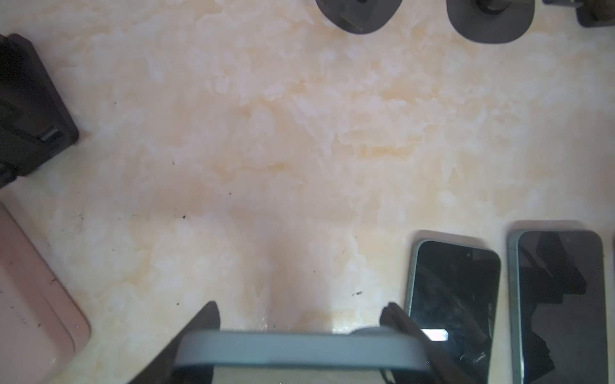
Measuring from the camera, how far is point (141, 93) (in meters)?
0.207

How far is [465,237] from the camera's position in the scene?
193 mm

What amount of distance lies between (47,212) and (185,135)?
14.5cm

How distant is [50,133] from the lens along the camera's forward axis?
0.185 m

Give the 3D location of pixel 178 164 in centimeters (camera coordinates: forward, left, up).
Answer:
(20.2, 11.4, 2.4)

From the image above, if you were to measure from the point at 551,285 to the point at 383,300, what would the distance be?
0.459ft

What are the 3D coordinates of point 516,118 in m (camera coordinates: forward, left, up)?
(0.199, -0.201, 0.064)

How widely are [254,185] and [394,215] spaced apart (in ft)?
0.430

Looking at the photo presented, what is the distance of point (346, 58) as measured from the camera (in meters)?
0.205

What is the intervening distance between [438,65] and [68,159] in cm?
36.0

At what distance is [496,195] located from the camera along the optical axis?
0.195m

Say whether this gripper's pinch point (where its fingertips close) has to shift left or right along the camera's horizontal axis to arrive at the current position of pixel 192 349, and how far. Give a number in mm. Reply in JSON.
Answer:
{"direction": "left", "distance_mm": 29}

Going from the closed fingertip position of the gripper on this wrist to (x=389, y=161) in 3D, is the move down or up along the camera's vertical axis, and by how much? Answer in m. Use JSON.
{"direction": "up", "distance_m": 0.078}

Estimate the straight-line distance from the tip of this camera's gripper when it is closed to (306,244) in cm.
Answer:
10.2

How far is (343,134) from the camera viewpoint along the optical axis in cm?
20.1

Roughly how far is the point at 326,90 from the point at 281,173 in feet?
0.282

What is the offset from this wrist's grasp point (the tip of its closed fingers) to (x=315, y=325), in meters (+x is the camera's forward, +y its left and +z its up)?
(0.096, -0.015, -0.060)

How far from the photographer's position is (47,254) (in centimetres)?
19.9

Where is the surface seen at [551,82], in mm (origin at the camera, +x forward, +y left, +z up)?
(200, -235, 96)

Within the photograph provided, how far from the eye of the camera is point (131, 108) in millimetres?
206

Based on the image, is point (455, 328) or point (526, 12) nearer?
point (455, 328)

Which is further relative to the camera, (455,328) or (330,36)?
(330,36)

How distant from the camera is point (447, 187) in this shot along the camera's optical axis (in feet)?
0.644

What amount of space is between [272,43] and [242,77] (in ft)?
0.141
